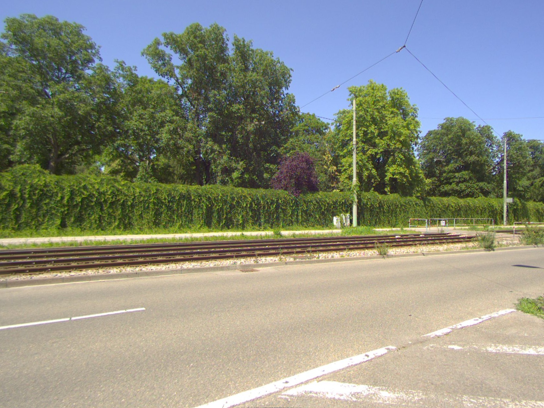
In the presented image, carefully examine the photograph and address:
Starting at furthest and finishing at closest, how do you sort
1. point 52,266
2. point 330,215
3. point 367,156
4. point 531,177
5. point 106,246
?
point 531,177 > point 367,156 > point 330,215 > point 106,246 > point 52,266

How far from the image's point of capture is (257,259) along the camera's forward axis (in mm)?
9983

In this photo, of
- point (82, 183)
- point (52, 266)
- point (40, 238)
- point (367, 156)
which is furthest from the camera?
point (367, 156)

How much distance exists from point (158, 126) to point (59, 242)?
14.3 m

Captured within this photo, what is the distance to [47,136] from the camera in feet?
80.8

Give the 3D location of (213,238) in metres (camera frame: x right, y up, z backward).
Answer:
(-2.86, -1.61, -16.43)

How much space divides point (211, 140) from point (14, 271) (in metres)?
19.7

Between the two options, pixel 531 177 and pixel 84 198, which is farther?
pixel 531 177

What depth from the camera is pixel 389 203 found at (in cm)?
3098

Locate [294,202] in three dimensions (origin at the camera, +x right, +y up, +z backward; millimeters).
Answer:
(1683, 74, -25372)

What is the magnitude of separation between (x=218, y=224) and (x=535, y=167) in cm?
6186

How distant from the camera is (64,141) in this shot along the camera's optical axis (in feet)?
89.8

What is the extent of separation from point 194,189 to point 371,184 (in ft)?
72.3

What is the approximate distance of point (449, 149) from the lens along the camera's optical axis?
1893 inches

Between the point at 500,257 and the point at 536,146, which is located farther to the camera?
the point at 536,146

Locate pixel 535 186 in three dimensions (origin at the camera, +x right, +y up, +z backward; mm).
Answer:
(39764, 2518, -49898)

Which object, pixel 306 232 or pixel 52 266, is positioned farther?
pixel 306 232

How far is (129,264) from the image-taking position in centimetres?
939

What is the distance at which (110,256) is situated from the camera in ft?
34.9

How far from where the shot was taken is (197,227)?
21.0 m

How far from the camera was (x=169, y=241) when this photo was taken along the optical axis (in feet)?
47.8

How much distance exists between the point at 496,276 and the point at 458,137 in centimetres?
4434

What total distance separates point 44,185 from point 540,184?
60.8 metres
